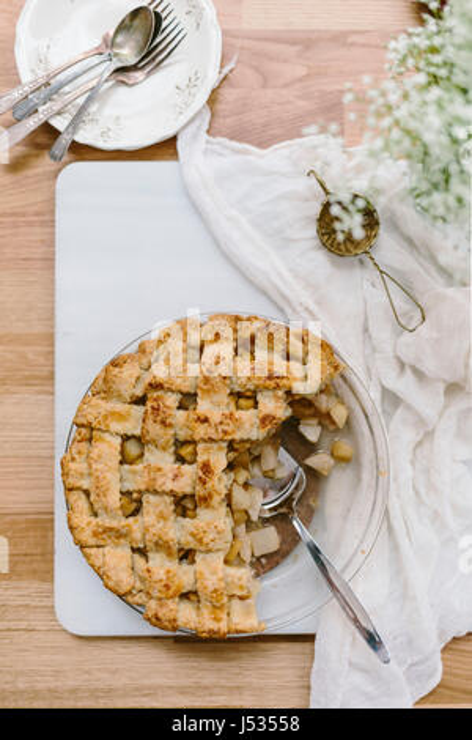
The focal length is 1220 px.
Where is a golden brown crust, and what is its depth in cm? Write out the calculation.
Location: (181, 463)
Endpoints: (147, 617), (225, 315)
Size in the image = sqrt((225 - 147)^2 + (617 - 315)^2) = 312 px
True size: about 23.4 cm
Depth = focal length * true size / size in the image = 1220 * 23.4 / 312 = 91.5 cm
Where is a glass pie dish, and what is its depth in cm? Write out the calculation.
Location: (332, 506)
Endpoints: (310, 616), (335, 348)
Size in the image = sqrt((335 - 310)^2 + (616 - 348)^2) = 269 px
True size: about 21.1 cm
Depth = focal length * true size / size in the image = 1220 * 21.1 / 269 = 95.7 cm
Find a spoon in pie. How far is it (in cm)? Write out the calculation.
Location: (323, 564)
Endpoints: (280, 451), (383, 662)
Size in the image = sqrt((383 - 280)^2 + (662 - 451)^2) = 235 px
True size: about 18.0 cm
Depth = focal length * true size / size in the image = 1220 * 18.0 / 235 = 93.4 cm
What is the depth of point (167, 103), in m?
0.982
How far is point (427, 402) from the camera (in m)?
0.955
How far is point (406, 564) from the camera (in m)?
0.952
